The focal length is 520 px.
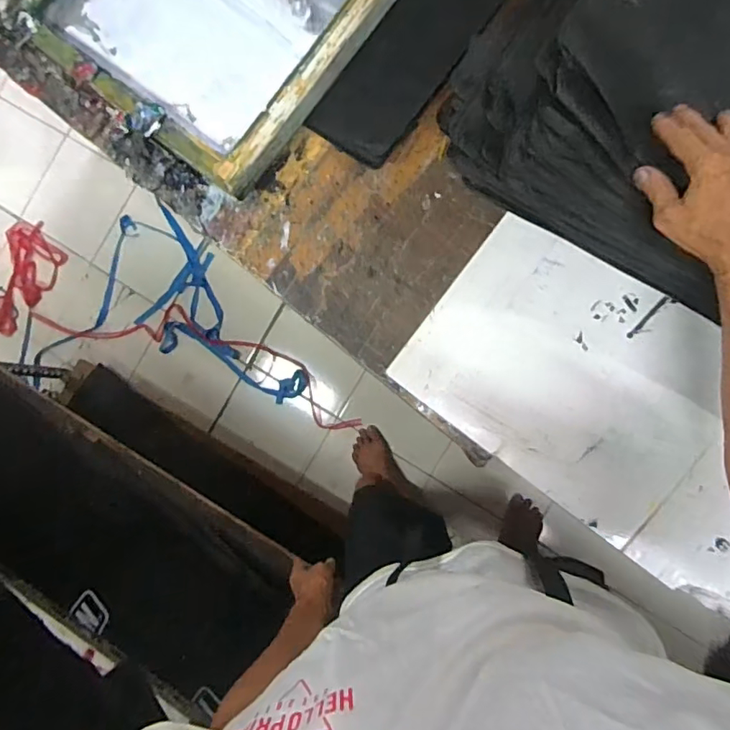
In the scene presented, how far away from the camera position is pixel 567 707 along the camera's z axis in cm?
25.3

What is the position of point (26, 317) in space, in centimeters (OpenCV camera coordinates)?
(-101.5, -14.3, 156.8)

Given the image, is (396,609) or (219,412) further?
(219,412)

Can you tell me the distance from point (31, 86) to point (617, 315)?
824 mm

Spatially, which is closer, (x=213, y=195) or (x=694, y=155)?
(x=694, y=155)

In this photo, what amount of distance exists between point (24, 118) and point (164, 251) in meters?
0.798

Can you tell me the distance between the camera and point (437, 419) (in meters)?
0.618

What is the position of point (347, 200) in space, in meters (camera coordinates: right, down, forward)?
(-0.022, -0.204, 0.646)

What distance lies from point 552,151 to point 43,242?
1567 millimetres

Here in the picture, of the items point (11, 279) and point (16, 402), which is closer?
point (16, 402)

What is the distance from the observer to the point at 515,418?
591mm

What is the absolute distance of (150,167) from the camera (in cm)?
68.0

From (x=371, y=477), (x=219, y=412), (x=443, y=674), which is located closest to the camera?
(x=443, y=674)

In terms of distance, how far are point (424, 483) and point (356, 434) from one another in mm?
218

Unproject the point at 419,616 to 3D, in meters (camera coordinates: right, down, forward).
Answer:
(0.037, 0.171, 0.355)

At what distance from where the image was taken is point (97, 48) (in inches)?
27.70

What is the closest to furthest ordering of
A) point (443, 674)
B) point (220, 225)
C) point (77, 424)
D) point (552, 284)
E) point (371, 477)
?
point (443, 674) → point (552, 284) → point (220, 225) → point (371, 477) → point (77, 424)

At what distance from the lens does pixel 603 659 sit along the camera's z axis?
0.295 m

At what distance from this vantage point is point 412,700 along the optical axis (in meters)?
0.268

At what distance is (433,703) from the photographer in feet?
0.867

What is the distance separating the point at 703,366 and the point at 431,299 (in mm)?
301

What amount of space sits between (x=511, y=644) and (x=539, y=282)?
40.6 cm

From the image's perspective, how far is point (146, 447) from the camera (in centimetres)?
146.5
